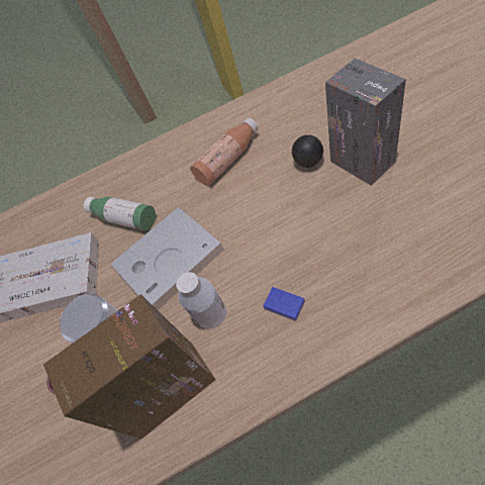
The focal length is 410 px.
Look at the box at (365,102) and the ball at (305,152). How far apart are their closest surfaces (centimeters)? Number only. 1.1
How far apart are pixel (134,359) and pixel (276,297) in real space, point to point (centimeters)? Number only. 24.4
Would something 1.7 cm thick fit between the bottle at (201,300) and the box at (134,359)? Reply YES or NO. YES
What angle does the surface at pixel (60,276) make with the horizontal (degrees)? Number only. 0
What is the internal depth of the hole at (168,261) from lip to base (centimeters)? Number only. 0.6
